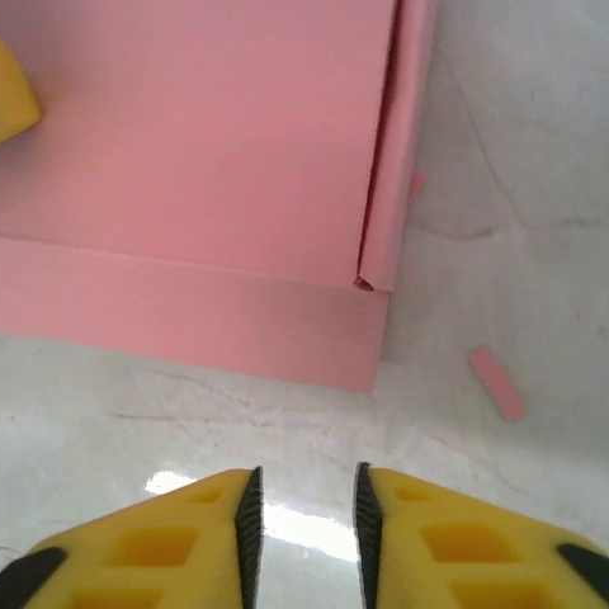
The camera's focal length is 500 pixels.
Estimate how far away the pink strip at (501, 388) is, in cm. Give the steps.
True size ≈ 2.2 cm
Endpoints: (476, 349), (520, 417)
Apparent size = √((520 - 476)² + (417 - 349)²) = 81 px
Distance = focal length · true size / apparent size = 500 · 2.2 / 81 = 13.6 cm
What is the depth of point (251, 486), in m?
0.081
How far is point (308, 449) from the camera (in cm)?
15.4
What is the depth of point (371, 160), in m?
0.115
